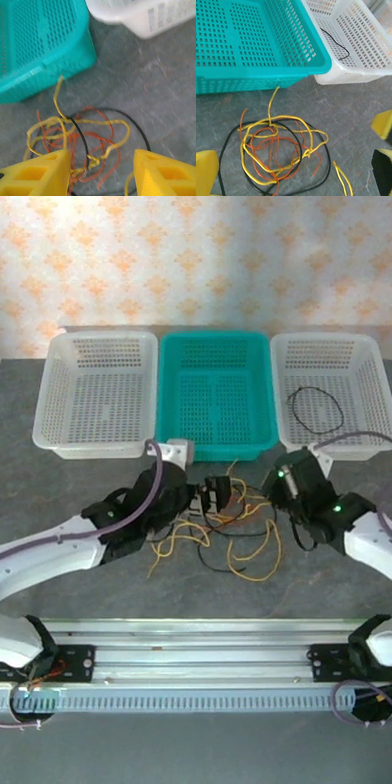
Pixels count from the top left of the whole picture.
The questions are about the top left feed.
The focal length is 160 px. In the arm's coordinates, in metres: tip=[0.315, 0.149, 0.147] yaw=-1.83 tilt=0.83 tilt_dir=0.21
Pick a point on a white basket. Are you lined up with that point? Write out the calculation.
White basket: at (148, 16)
Where the gripper would land if lowered straight down: (146, 147)
Gap right in the image ≈ 0.027 m
Gap up in the image ≈ 0.132 m
Image right, in the arm's axes = (cos(yaw), sin(yaw)) = (cos(-1.83), sin(-1.83)) = (-0.256, -0.967)
Image up, in the arm's axes = (-sin(yaw), cos(yaw)) = (0.967, -0.256)
Move = gap right * image right + gap up * image up = 0.027 * (-0.256, -0.967) + 0.132 * (0.967, -0.256) = (0.121, -0.060) m
Target = tip + move = (0.315, 0.149) + (0.121, -0.060) = (0.436, 0.089) m
Length of the move = sqrt(0.121^2 + (-0.060)^2) = 0.135 m
Lined up (within 0.02 m)? 0.135 >= 0.02, so no
